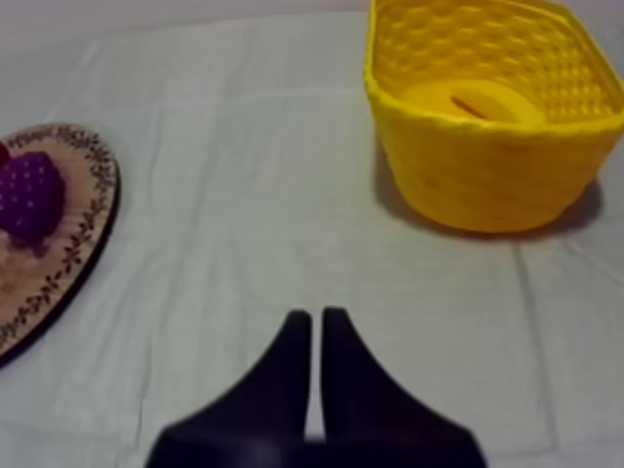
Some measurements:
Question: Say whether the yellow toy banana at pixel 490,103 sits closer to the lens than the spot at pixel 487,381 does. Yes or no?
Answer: No.

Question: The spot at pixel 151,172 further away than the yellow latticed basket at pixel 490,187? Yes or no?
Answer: Yes.

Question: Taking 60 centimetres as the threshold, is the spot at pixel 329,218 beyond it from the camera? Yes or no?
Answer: No.

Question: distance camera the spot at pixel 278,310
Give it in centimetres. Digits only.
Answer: 29.9

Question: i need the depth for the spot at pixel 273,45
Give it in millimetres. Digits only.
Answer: 522

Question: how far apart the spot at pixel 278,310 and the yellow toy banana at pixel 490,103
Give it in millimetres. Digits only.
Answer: 270

